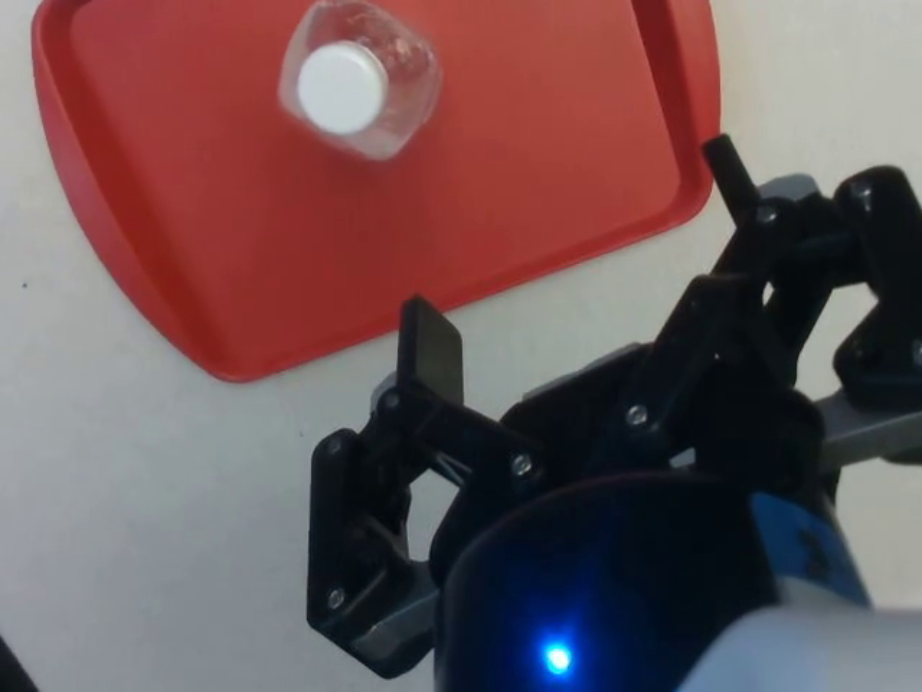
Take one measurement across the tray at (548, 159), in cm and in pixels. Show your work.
Physical span ≈ 39.3 cm
Edges: (65, 191), (709, 191)
Apparent span = 709 − 65 = 644 px
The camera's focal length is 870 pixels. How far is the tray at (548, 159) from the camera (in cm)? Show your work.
Depth = focal length × physical span ÷ apparent span = 870 × 39.3 ÷ 644 = 53.1 cm
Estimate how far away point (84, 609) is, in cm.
67.8
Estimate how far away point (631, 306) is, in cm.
58.6
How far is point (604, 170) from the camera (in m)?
0.55
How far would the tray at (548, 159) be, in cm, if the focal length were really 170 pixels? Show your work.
Depth = focal length × physical span ÷ apparent span = 170 × 39.3 ÷ 644 = 10.4 cm
